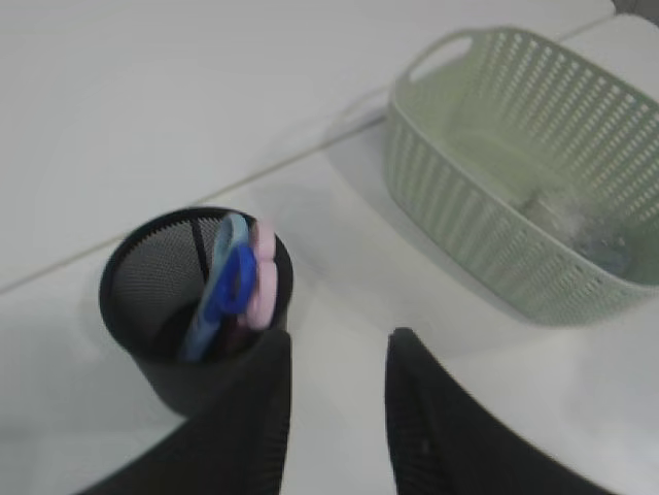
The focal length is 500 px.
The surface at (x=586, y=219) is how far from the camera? 35.8 cm
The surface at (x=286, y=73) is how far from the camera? 45.1 cm
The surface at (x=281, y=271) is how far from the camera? 24.4 cm
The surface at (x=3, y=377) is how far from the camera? 28.5 cm
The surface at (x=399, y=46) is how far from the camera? 48.7 cm
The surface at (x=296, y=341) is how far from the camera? 31.5 cm
